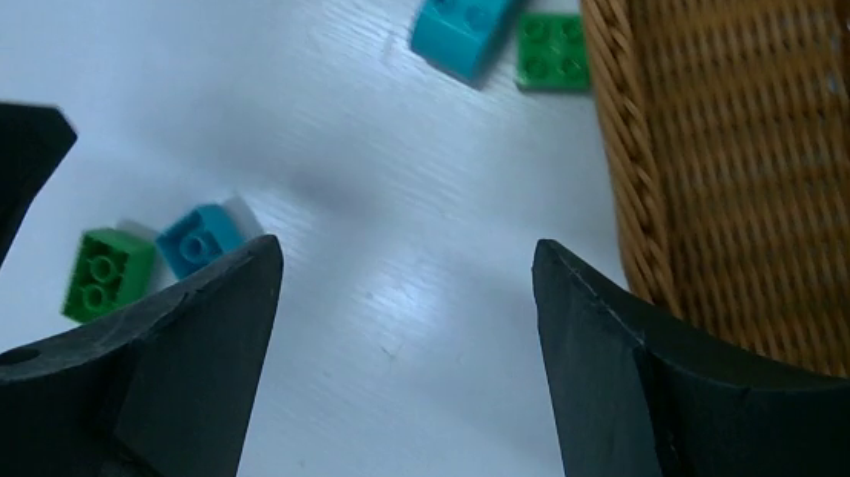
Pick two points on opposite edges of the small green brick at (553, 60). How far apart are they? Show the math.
Physical size: about 3.3 cm
Endpoints: (553, 13), (553, 91)
Size in pixels = 91 - 13 = 78 px
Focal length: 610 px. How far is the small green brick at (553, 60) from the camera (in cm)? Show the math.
Distance from the camera = focal length * physical size / size in pixels = 610 * 3.3 / 78 = 25.8 cm
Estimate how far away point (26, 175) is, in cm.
15.3
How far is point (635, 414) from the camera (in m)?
0.077
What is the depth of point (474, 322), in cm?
29.2
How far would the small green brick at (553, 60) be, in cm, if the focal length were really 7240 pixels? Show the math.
Distance from the camera = focal length * physical size / size in pixels = 7240 * 3.3 / 78 = 306.3 cm
